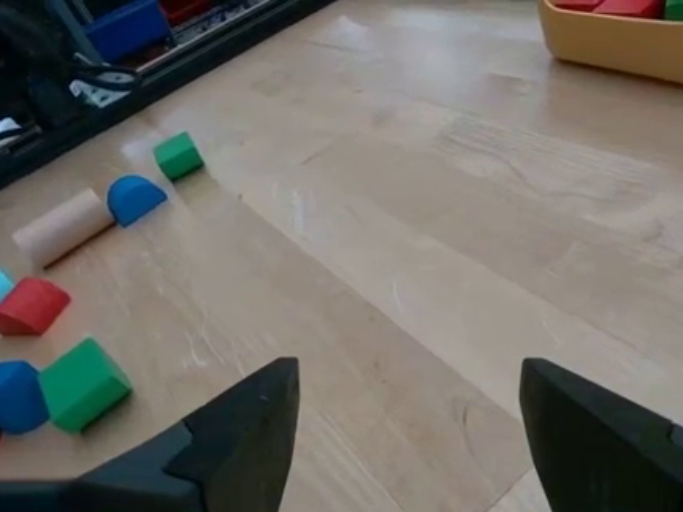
> Longest visible extent of the plain wood cylinder at (78,219)?
A) 11.6 centimeters B) 22.6 centimeters C) 5.9 centimeters
C
> Give your best guess for how wide the plain wood cylinder at (78,219) is.
A) 1.8 centimeters B) 2.8 centimeters
B
> What's the distance between the plain wood cylinder at (78,219) and the green cube at (84,382)?
A) 4.8 centimeters B) 17.6 centimeters C) 9.2 centimeters
B
> depth of the green cube at (84,382)
A) 22.3 centimeters B) 2.2 centimeters C) 4.8 centimeters D) 10.4 centimeters
A
